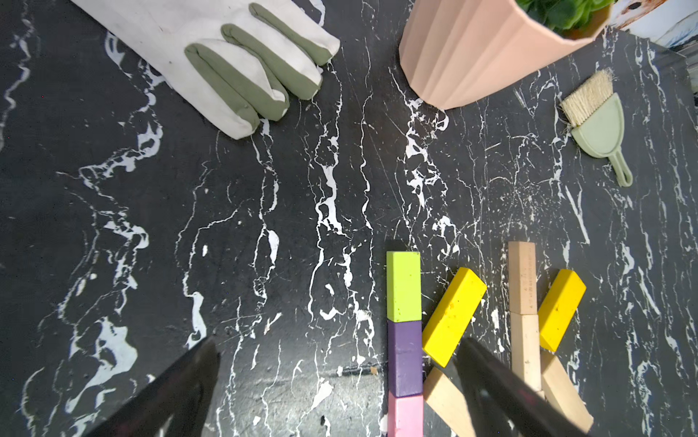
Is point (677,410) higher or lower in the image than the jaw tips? lower
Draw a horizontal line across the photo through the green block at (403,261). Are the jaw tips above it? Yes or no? no
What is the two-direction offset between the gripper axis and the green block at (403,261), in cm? right: 5.9 cm / down: 5.6 cm
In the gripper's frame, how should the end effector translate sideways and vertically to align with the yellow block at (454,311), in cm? right: 11.3 cm / down: 10.5 cm
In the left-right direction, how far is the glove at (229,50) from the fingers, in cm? left: 9.8 cm
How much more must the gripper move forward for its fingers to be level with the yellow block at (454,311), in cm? approximately 11.4 cm
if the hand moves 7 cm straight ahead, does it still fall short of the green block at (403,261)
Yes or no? yes
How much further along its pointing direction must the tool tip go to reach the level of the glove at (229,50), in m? approximately 0.186 m
